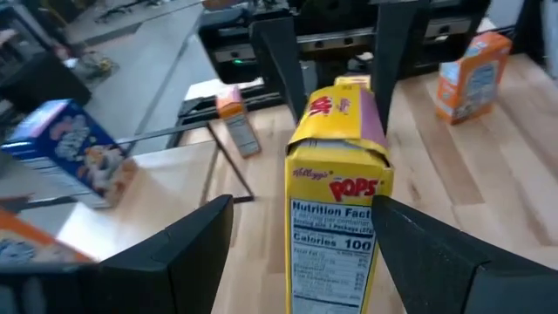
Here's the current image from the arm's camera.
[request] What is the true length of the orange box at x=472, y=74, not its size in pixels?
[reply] 5.4 inches
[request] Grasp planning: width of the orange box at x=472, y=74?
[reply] 3.6 inches
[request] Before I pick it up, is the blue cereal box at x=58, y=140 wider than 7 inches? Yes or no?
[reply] no
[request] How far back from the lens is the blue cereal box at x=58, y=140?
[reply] 11.6 inches
